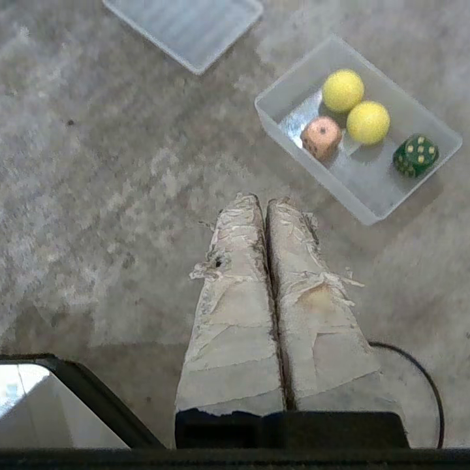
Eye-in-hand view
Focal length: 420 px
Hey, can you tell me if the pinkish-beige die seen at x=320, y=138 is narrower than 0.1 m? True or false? True.
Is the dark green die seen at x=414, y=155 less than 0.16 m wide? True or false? True.
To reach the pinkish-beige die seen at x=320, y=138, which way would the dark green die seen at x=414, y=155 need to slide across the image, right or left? left
